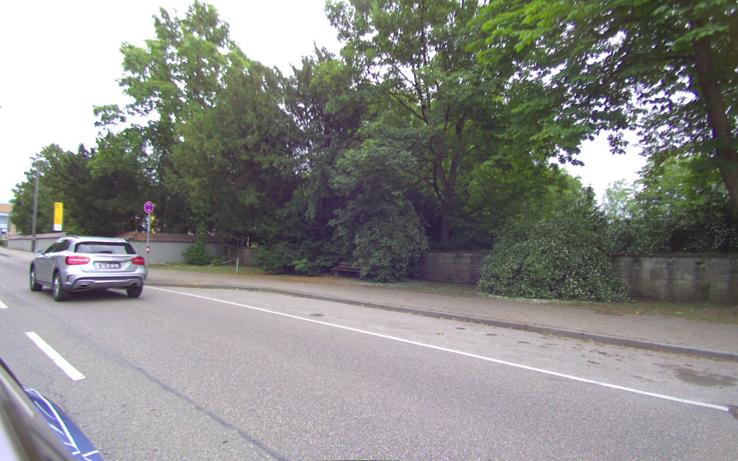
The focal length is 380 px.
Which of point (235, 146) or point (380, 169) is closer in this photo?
point (380, 169)

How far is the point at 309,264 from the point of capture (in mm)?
17116

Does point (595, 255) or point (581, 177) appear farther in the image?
point (581, 177)

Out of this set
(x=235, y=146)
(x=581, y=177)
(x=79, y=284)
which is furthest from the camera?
(x=581, y=177)

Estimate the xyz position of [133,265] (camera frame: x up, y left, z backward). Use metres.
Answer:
(-0.77, 5.04, -8.43)

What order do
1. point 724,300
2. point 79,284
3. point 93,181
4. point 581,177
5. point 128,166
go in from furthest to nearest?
point 581,177
point 93,181
point 128,166
point 724,300
point 79,284

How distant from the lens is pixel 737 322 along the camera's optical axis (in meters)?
7.80

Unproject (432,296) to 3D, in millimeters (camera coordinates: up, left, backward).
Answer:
(-1962, -2091, -11490)

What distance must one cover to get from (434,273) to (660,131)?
9540 millimetres

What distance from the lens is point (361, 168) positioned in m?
11.2

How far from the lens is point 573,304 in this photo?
985cm

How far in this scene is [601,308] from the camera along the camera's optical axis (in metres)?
9.39

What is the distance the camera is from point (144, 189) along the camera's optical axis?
29421 millimetres

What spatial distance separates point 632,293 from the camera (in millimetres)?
11561

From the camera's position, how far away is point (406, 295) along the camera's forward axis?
37.8 feet

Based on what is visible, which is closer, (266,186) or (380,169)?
(380,169)

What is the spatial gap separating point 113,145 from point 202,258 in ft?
26.6

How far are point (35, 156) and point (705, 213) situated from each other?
67043 mm

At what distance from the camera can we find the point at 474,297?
11.3 m

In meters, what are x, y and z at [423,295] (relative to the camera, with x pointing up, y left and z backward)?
(-1.96, -1.84, -11.70)

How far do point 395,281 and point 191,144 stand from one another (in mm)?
9555

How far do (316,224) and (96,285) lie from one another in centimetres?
1057

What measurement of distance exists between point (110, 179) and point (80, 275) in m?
18.4
